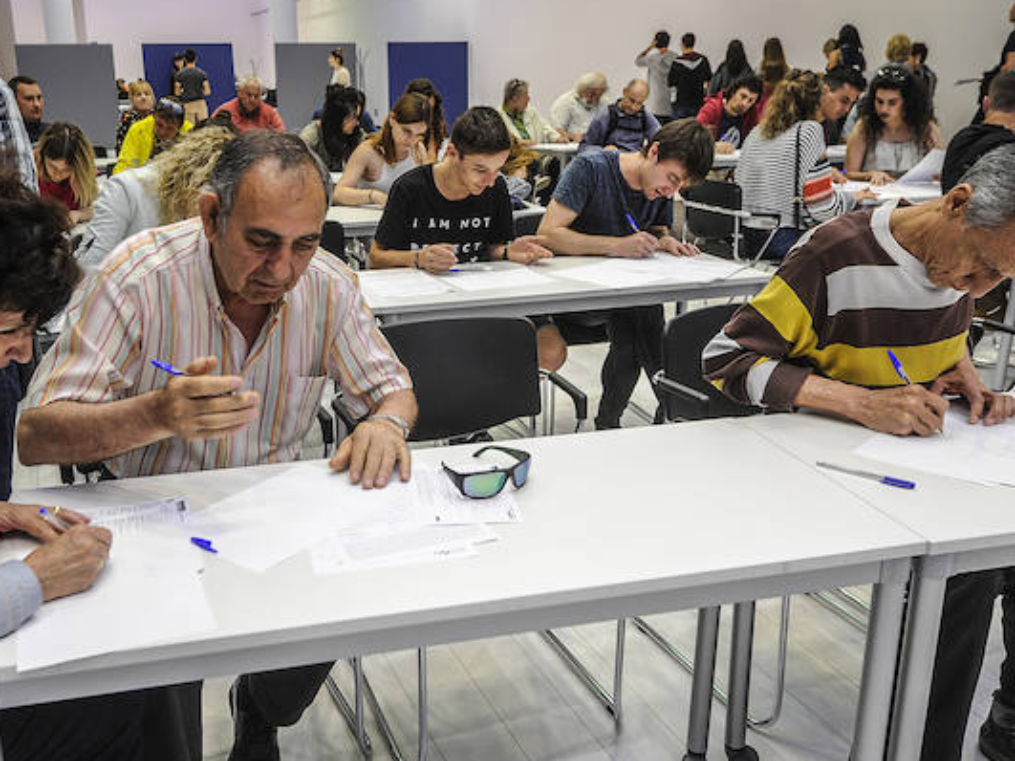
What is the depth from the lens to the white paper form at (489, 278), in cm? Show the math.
Edge pixels: (438, 281), (540, 272)
Actual span across the view ≈ 36.0 cm
Apparent span = √((540 − 438)² + (281 − 272)²) = 102 px
Focal length ≈ 970 px
Distance from the camera = focal length × actual span / apparent span = 970 × 36.0 / 102 = 342.4 cm
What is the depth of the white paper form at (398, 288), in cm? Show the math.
Edge pixels: (363, 290), (448, 283)
Actual span across the view ≈ 29.3 cm
Apparent span = √((448 − 363)² + (290 − 283)²) = 85 px
Distance from the camera = focal length × actual span / apparent span = 970 × 29.3 / 85 = 334.4 cm
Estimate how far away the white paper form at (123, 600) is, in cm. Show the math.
Edge pixels: (13, 642), (210, 603)
Actual span across the view ≈ 26.0 cm
Apparent span = √((210 − 13)² + (642 − 603)²) = 201 px
Distance from the camera = focal length × actual span / apparent span = 970 × 26.0 / 201 = 125.5 cm
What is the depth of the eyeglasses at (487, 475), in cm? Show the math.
Edge pixels: (450, 482), (530, 454)
Actual span across the view ≈ 14.0 cm
Apparent span = √((530 − 450)² + (482 − 454)²) = 85 px
Distance from the camera = focal length × actual span / apparent span = 970 × 14.0 / 85 = 159.8 cm
